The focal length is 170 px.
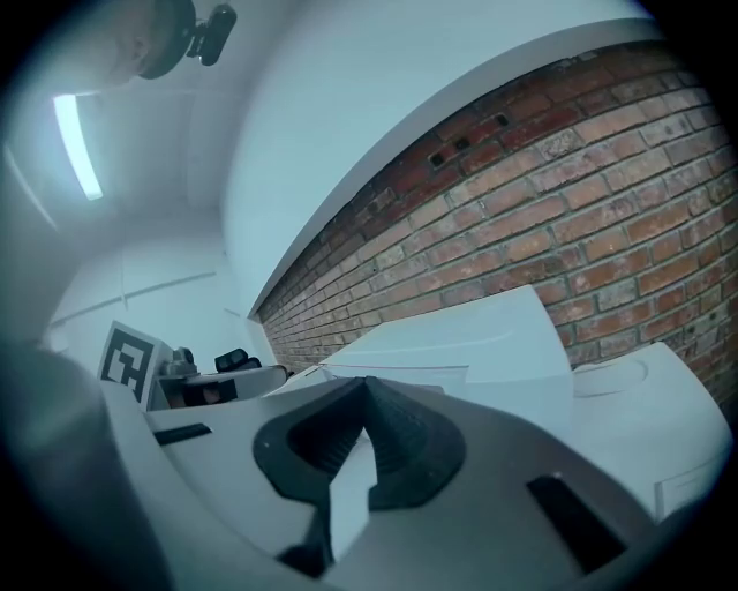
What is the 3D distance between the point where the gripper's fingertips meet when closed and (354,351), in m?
0.300

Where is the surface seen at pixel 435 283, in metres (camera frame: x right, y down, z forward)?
(0.185, -0.028, 0.477)

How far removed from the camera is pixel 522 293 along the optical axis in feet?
0.899

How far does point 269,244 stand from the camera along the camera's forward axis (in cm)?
82.1

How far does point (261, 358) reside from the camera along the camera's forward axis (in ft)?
6.125

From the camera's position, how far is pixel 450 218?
405mm

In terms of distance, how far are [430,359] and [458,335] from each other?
0.220ft

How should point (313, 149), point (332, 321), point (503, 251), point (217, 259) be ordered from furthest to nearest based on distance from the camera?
point (217, 259) > point (332, 321) > point (313, 149) > point (503, 251)

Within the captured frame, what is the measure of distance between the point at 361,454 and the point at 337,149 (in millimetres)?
805

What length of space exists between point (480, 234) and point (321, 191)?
0.462 m

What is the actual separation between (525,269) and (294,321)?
128.2 centimetres

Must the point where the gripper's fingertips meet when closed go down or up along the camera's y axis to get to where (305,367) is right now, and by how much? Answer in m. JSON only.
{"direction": "down", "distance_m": 0.562}

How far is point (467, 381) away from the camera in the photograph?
144 millimetres

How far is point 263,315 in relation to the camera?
177.3 cm

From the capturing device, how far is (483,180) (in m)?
0.326

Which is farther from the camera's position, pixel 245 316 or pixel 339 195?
pixel 245 316

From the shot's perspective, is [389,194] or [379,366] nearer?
[379,366]

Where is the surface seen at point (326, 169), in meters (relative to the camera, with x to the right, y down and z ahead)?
(-0.126, -0.362, 0.438)

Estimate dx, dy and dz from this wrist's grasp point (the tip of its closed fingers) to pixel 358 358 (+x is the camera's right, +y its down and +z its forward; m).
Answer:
(-0.018, 0.079, 0.234)

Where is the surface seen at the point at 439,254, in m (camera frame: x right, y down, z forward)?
(0.189, -0.105, 0.448)

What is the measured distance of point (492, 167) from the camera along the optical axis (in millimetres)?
302

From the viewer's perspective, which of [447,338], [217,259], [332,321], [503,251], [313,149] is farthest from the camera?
[217,259]

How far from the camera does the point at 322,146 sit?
1.390 ft

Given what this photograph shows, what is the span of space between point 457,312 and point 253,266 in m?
1.306

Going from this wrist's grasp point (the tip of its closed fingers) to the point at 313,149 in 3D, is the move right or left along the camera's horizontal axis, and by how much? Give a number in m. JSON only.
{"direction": "left", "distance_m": 0.176}

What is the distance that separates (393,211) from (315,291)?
1.923ft
